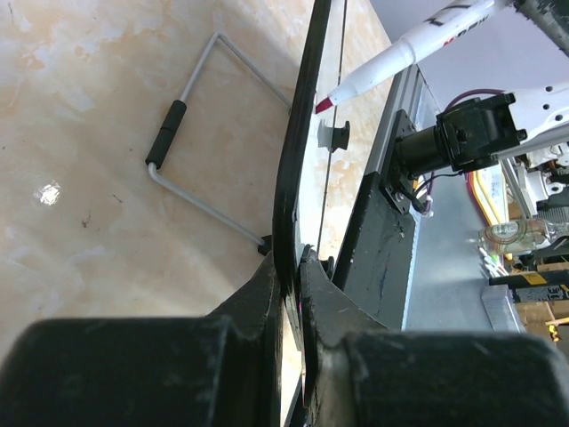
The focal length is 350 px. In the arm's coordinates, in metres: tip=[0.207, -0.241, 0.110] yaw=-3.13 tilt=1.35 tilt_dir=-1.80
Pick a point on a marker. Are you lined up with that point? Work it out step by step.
Marker: at (455, 20)
Spot straight below the gripper: (175, 286)
Error right in the picture: about -0.012 m, after correcting for the viewing angle (in raw pixels, the point is right of the landing spot)
Error up in the picture: about 0.059 m
Picture right, in the arm's axes = (cos(yaw), sin(yaw)) = (cos(-3.13), sin(-3.13)) = (-1.000, -0.012)
Picture up, in the arm's axes = (-sin(yaw), cos(yaw)) = (0.012, -1.000)
Move = error right * picture right + error up * picture up = -0.012 * (-1.000, -0.012) + 0.059 * (0.012, -1.000) = (0.013, -0.059) m
Goal = tip + move = (0.207, -0.241) + (0.013, -0.059) = (0.220, -0.300) m
Length of the move = sqrt(0.013^2 + (-0.059)^2) = 0.060 m
Lined up (within 0.02 m)? 0.060 >= 0.02, so no
